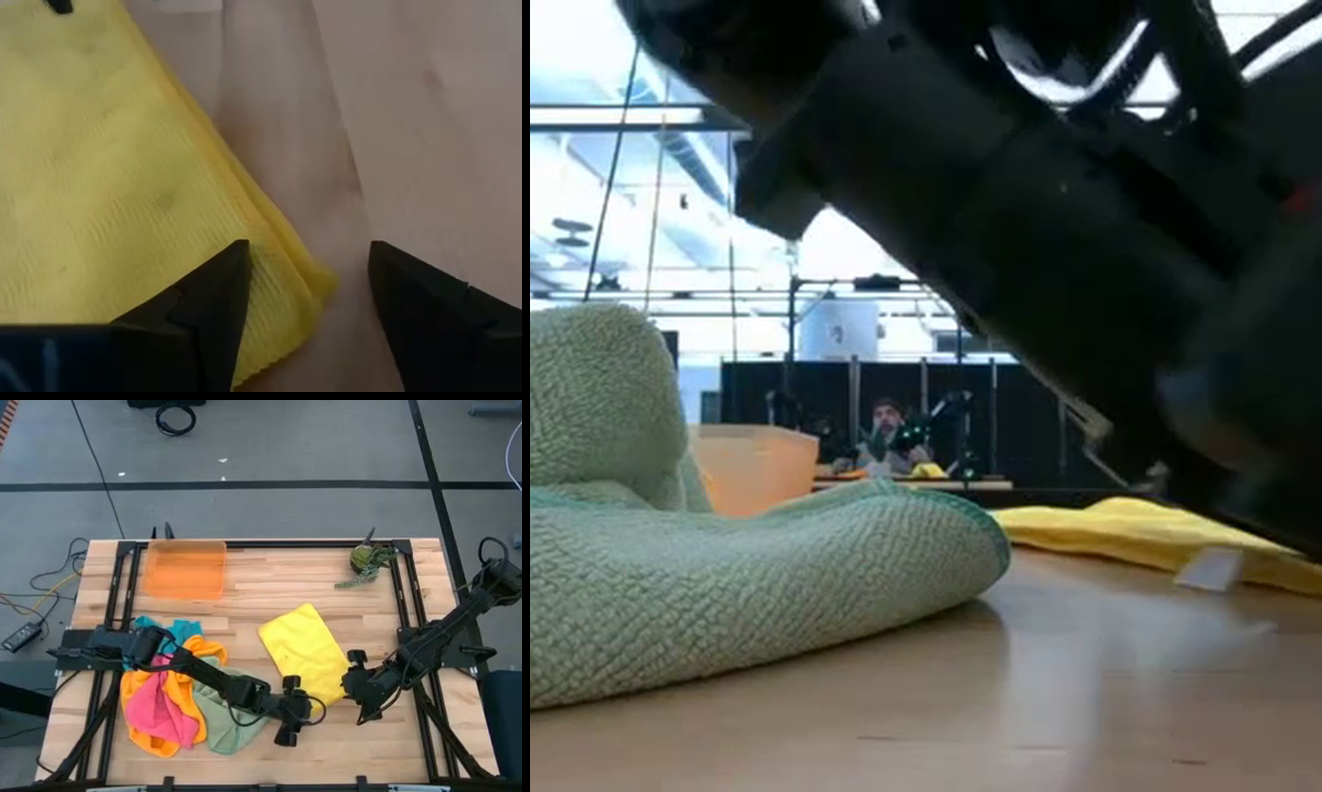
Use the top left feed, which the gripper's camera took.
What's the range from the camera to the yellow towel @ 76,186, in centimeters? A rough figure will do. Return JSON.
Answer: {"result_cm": 12}
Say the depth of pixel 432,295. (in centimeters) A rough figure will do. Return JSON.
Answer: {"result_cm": 7}
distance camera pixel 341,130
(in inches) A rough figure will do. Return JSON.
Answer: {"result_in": 5}
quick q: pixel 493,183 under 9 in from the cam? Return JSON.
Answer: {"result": true}
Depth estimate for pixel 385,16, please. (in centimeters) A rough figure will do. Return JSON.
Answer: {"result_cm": 16}
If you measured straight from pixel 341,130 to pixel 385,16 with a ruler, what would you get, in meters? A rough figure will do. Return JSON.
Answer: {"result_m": 0.07}
